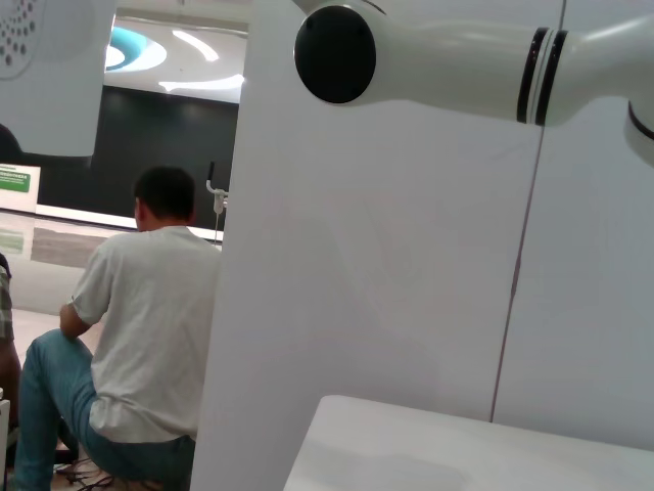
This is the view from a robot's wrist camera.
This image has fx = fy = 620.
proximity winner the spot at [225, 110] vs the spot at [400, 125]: the spot at [400, 125]
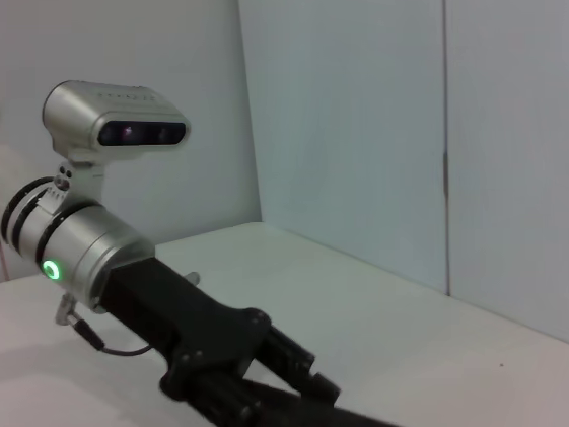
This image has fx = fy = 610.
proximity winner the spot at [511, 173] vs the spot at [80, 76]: the spot at [511, 173]
